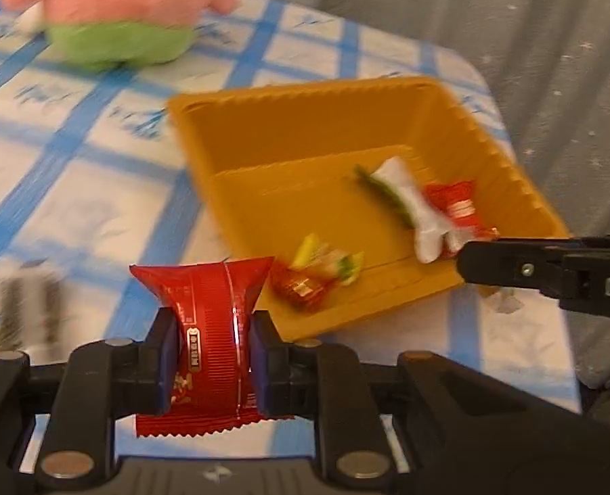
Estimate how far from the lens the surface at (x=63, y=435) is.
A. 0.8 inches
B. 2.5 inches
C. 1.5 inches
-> B.
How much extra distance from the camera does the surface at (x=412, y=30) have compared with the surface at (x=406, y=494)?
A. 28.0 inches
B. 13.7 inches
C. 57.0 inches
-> A.
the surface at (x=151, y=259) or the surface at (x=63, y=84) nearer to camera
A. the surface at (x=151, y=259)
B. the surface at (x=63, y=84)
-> A.
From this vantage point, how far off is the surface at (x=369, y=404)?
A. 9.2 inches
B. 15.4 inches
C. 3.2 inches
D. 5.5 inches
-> C.
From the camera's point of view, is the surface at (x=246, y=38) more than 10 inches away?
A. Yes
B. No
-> A.
